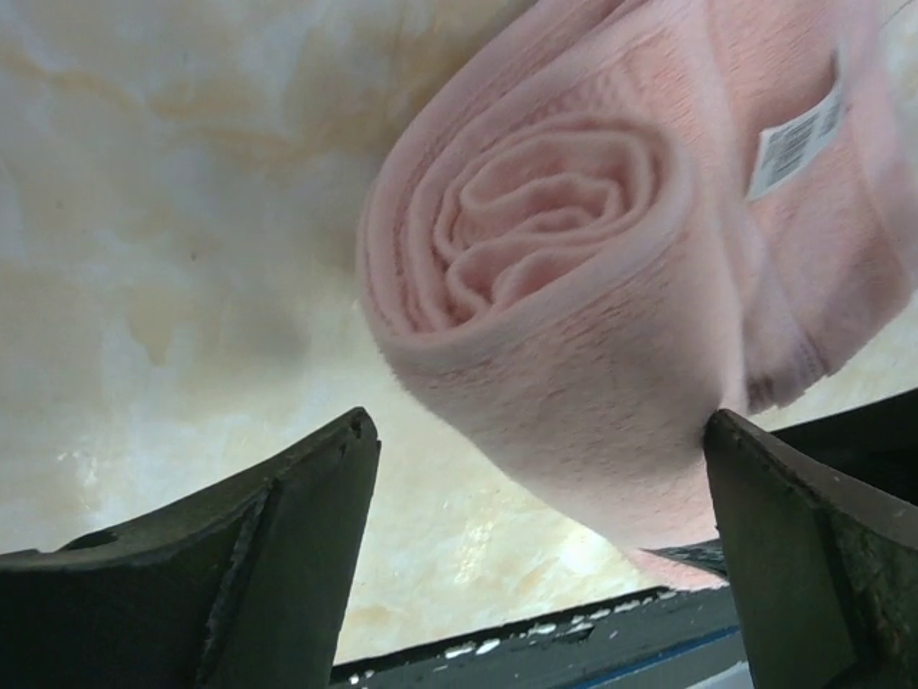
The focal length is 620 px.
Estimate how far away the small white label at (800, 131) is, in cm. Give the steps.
Physical size ≈ 4.2 cm
Opposite edges: (750, 185), (843, 87)
Size in pixels = √((843 - 750)² + (185 - 87)²) = 135 px
Depth = focal length × physical size / size in pixels = 620 × 4.2 / 135 = 19.3 cm
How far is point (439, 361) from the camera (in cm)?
11.8
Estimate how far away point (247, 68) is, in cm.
12.1
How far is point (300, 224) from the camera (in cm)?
14.3
